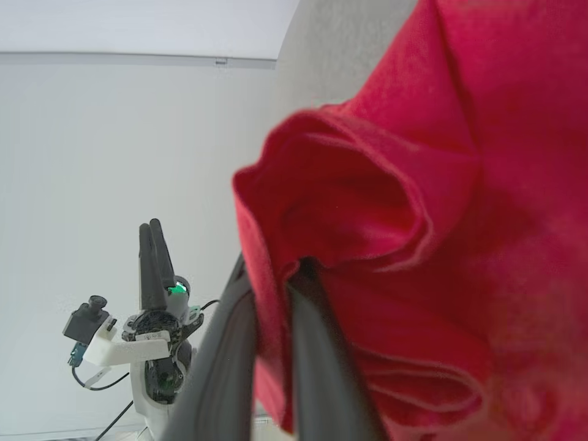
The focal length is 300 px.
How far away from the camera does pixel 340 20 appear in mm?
283

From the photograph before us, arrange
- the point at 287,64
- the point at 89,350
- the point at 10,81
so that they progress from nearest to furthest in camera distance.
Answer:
the point at 89,350
the point at 287,64
the point at 10,81

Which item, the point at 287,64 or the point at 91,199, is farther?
the point at 91,199

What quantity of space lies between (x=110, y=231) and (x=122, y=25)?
21.29 inches

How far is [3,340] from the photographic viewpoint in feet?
2.54

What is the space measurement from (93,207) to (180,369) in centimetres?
66.1

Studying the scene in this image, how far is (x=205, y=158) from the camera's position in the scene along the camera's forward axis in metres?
0.82

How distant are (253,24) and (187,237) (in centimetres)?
59.4

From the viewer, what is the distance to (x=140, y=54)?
815 millimetres

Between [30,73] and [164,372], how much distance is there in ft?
2.86

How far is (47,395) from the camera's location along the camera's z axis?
0.82 meters

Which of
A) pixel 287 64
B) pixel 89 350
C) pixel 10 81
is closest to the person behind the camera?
pixel 89 350

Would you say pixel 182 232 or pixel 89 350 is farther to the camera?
pixel 182 232

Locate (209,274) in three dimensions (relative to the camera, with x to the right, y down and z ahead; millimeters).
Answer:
(-247, 158, 860)

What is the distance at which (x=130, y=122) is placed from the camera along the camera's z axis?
2.543 feet

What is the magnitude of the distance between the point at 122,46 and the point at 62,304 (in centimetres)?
74.8

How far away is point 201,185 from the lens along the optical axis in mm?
826

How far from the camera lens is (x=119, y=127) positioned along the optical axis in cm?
77.0

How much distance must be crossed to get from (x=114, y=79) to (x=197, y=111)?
23.5 centimetres

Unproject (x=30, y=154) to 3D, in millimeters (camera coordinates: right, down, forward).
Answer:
(-705, -179, 728)

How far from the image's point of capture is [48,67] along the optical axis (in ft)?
2.34

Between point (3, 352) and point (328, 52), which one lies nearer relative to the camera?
point (328, 52)

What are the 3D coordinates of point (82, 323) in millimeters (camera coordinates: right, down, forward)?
(-215, 106, 285)
